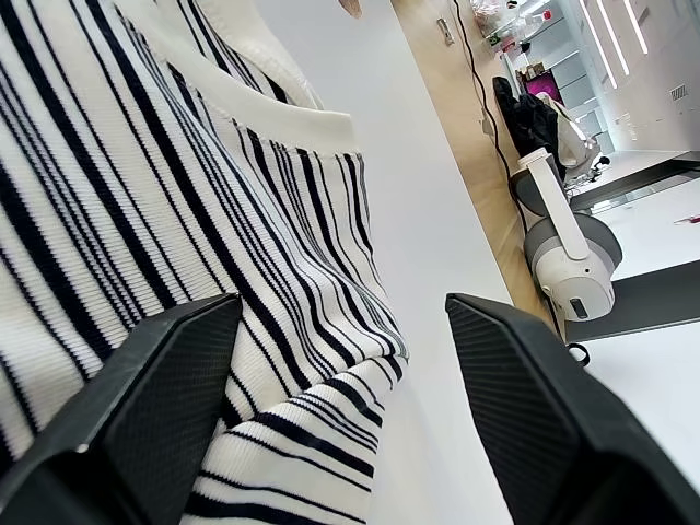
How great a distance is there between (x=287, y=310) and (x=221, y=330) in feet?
0.088

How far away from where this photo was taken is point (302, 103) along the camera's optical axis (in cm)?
15.3

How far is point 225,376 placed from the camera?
90 millimetres

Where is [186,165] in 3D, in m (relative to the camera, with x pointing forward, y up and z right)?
(0.099, 0.035, -0.048)

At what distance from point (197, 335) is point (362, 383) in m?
0.062

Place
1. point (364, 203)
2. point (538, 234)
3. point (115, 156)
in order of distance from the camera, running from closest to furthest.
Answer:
1. point (115, 156)
2. point (364, 203)
3. point (538, 234)

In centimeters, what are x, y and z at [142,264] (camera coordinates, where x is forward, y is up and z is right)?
(8.5, 0.5, -5.2)

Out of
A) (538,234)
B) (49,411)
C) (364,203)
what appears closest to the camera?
(49,411)

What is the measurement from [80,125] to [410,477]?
163mm

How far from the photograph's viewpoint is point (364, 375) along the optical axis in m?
0.121

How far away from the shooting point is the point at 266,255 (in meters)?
0.113

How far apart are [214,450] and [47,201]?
0.223 ft

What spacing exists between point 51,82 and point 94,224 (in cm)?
3.6

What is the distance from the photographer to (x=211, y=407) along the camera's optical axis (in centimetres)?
8.1

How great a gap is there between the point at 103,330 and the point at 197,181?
0.050 m

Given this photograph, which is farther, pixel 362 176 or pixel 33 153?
pixel 362 176

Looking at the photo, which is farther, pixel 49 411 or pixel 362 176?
pixel 362 176

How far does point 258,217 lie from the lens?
0.116 meters

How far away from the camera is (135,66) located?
0.094m

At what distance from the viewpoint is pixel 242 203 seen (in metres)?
0.112

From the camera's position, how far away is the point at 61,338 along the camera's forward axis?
0.068 meters

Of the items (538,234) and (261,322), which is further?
(538,234)

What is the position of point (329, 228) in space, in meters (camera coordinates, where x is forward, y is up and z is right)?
(0.150, 0.025, -0.008)
